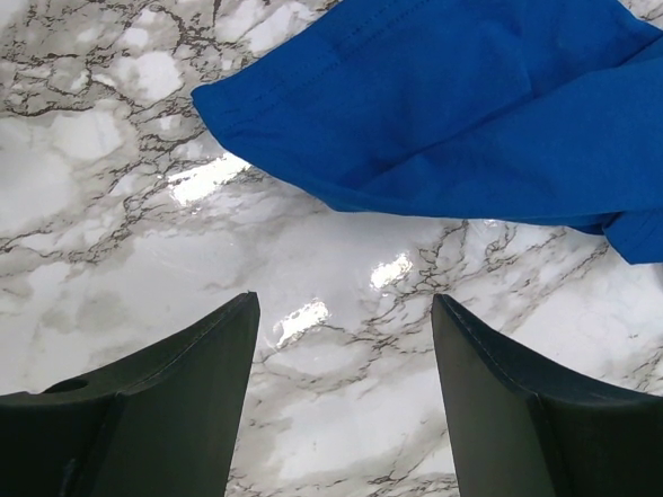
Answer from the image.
Fingertips to the blue cloth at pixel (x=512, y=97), what's the distance? Approximately 13.0 centimeters.
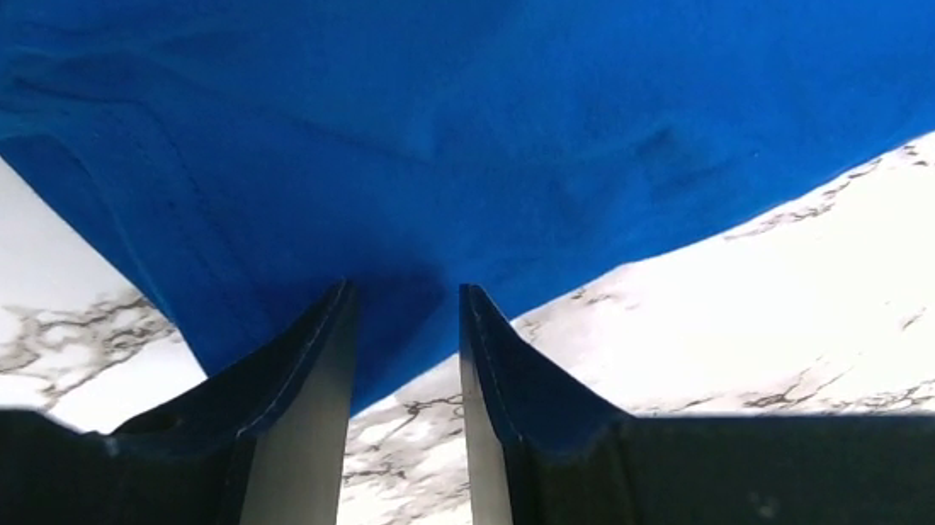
Fingertips to the blue cloth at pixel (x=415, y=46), what's the distance? Approximately 5.5 centimeters.
